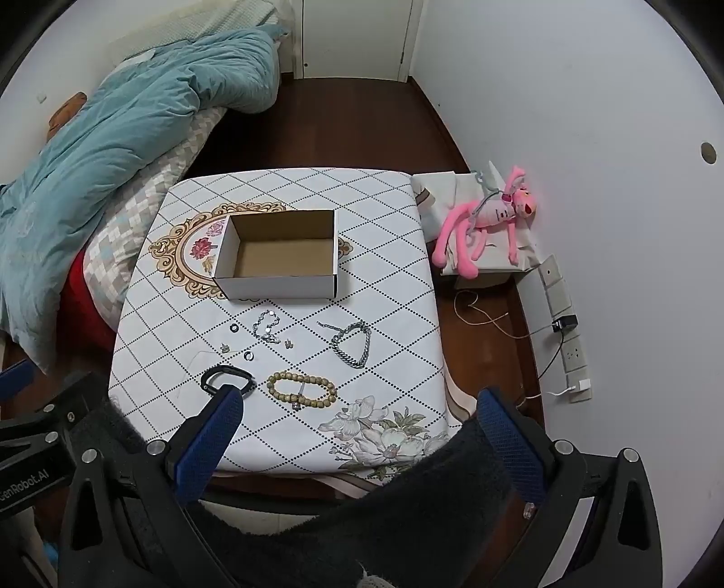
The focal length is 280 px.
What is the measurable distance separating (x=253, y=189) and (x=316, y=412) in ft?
1.474

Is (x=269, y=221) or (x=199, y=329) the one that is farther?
(x=269, y=221)

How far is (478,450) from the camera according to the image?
1.002 feet

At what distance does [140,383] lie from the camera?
340mm

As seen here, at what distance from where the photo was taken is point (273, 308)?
16.39 inches

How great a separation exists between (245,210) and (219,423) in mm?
500

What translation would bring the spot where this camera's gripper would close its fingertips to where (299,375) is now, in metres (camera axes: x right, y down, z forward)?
(-0.084, 0.057, 0.243)

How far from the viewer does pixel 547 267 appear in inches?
28.45

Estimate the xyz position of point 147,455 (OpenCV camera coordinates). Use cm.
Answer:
(-6.4, 4.5, 5.7)

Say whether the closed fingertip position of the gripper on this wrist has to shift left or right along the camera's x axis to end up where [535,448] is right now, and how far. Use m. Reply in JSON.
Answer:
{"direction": "right", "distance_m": 0.052}

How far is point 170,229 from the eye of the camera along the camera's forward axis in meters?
0.462

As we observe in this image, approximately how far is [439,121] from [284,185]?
1389 mm

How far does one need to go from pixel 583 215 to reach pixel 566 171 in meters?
0.145

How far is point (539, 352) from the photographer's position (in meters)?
0.778

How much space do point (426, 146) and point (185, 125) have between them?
1.239 meters

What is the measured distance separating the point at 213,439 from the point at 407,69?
256.8cm

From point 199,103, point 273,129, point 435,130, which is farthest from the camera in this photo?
point 435,130

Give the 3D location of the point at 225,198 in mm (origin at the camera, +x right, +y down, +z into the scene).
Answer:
(-280, -226, 502)

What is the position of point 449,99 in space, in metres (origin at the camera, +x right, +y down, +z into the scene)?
(0.505, -1.172, 1.195)

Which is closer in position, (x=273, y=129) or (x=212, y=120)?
(x=212, y=120)

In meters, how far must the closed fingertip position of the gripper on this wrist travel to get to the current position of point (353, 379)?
0.262

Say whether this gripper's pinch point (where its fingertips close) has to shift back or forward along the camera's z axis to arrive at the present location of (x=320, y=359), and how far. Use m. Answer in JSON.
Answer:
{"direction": "forward", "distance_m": 0.262}

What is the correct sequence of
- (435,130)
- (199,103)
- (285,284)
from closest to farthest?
1. (285,284)
2. (199,103)
3. (435,130)

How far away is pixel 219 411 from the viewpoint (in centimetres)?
8.7

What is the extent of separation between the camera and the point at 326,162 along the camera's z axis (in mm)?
1212

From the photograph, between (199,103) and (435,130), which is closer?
(199,103)

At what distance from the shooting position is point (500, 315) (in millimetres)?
935
